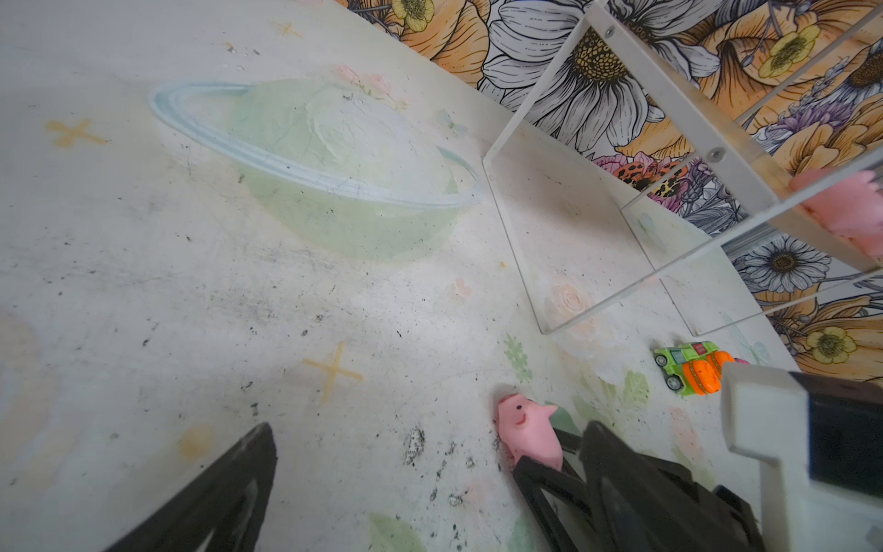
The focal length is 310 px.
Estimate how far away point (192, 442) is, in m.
0.13
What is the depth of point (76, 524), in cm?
10.6
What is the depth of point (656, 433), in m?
0.28
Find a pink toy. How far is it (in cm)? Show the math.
Location: (525, 430)
Edge pixels: (500, 436), (553, 430)
Size in pixels = √((553 − 500)² + (436 − 430)²) = 53 px
Real size ≈ 3.2 cm
Depth = focal length × real size ÷ size in pixels = 310 × 3.2 ÷ 53 = 18.7 cm
